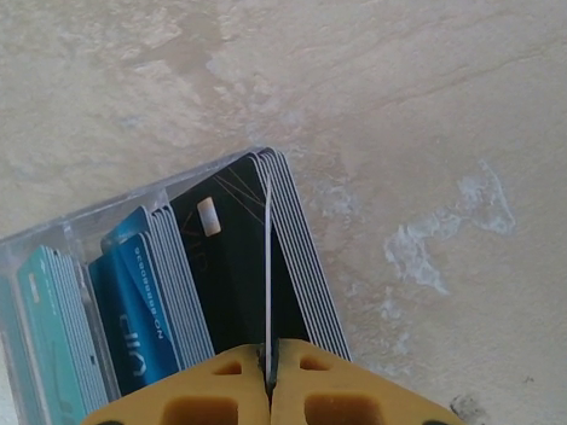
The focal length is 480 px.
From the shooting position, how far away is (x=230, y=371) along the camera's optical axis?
0.266ft

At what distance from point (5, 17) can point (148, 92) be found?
0.076m

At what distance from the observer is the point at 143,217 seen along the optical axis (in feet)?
0.448

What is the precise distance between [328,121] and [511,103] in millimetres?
80

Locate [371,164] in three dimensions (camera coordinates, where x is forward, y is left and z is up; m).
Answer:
(0.202, -0.037, 0.020)

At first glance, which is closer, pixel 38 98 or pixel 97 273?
pixel 97 273

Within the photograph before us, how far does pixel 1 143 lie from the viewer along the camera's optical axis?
201 mm

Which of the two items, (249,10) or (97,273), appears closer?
(97,273)

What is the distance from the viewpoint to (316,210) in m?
0.200

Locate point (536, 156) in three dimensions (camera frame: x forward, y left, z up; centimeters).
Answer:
(20.3, -10.7, 2.4)

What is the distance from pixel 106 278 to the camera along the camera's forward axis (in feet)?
0.508

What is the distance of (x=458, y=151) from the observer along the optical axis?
7.98 inches

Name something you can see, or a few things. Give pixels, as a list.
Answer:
- clear box (5, 307)
- thin credit card (267, 257)

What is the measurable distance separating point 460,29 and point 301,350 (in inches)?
6.98

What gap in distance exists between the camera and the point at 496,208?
0.200 metres

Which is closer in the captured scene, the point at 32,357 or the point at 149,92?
the point at 32,357

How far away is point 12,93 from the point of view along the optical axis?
20.3 centimetres

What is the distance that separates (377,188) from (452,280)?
0.048 m
